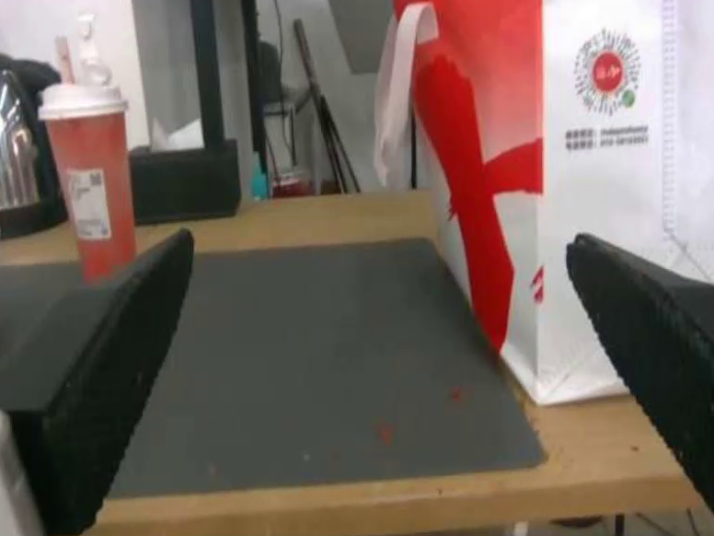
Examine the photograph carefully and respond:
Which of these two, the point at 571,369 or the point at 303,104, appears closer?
the point at 571,369

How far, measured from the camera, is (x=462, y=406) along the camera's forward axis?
1.199 ft

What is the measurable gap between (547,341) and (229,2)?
3.719ft

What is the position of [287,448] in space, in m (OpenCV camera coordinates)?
(-0.052, 0.100, 0.334)

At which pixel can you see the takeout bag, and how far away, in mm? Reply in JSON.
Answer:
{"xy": [600, 145], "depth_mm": 327}

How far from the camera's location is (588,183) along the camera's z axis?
33.1 cm

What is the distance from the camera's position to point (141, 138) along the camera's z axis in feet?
2.90

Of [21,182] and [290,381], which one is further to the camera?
[21,182]

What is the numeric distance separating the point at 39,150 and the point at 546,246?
857mm

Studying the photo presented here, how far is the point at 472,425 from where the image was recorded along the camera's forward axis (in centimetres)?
34.7

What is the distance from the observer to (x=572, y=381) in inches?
14.04

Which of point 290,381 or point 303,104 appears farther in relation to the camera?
point 303,104

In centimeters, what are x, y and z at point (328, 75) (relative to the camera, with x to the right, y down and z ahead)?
(-19.3, -98.5, 299.3)

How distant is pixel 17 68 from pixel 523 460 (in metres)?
0.91

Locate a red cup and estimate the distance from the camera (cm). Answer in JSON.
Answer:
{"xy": [89, 187], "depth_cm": 47.8}

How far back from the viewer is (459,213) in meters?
0.40

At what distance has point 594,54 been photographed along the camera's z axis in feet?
1.05

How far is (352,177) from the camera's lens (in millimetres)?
3178

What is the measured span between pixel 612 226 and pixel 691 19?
4.65 inches
